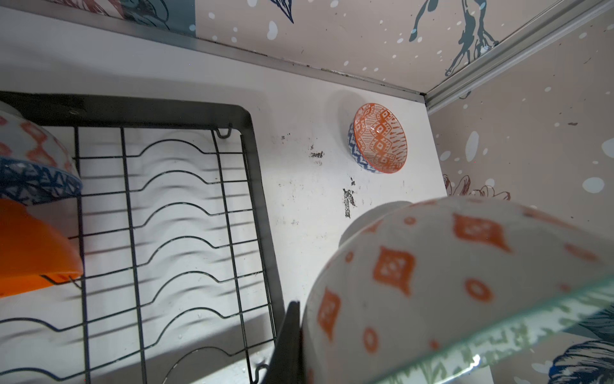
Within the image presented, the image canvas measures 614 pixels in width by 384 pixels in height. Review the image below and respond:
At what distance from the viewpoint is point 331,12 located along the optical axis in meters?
0.345

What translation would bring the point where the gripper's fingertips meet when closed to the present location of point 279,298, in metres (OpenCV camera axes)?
(-0.027, 0.057, 0.130)

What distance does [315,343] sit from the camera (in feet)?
0.205

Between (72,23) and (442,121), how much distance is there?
718 mm

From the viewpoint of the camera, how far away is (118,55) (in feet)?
0.880

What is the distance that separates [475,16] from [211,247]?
0.554 meters

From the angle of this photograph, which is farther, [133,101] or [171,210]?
[171,210]

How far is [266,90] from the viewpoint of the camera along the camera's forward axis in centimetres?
35.0

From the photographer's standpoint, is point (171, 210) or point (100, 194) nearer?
point (100, 194)

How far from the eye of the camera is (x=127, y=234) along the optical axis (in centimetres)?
21.6

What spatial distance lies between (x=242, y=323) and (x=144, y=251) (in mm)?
129

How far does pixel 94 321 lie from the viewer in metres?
0.187

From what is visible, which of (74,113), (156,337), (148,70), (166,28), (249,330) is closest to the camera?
(74,113)

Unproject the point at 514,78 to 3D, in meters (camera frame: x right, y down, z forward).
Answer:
(0.430, -0.210, 0.443)

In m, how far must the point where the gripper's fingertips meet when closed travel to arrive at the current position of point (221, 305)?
0.195

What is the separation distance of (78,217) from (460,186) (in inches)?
27.14

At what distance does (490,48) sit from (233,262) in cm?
62.7

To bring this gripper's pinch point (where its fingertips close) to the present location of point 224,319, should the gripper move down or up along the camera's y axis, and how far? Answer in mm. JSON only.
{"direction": "down", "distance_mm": 89}

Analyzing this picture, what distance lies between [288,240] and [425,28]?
1.401 ft

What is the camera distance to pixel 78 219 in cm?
19.6

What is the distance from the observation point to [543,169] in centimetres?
40.8

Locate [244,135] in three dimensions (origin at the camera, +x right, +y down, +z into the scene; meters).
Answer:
(-0.077, -0.061, 0.271)

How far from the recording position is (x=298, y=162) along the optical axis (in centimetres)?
34.4

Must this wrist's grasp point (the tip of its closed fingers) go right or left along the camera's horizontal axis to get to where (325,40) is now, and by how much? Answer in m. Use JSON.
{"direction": "right", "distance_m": 0.036}

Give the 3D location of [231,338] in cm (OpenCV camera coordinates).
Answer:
(-8.5, 16.0, 24.4)

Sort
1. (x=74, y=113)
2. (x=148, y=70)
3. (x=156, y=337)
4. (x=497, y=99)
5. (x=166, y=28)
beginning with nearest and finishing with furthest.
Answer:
(x=74, y=113) → (x=156, y=337) → (x=148, y=70) → (x=166, y=28) → (x=497, y=99)
